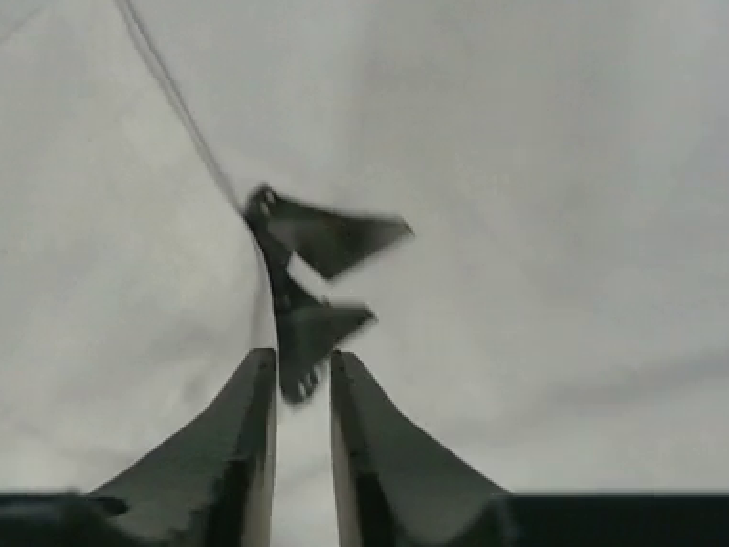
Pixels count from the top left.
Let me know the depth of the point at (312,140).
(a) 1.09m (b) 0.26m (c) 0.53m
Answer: (b) 0.26m
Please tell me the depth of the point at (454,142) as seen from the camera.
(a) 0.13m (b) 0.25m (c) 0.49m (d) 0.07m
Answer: (b) 0.25m
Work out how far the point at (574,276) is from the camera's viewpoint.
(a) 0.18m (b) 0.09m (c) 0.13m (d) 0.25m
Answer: (d) 0.25m
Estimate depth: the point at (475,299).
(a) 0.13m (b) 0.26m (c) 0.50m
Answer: (b) 0.26m
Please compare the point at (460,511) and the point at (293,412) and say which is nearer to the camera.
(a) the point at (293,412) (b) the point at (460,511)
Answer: (b) the point at (460,511)
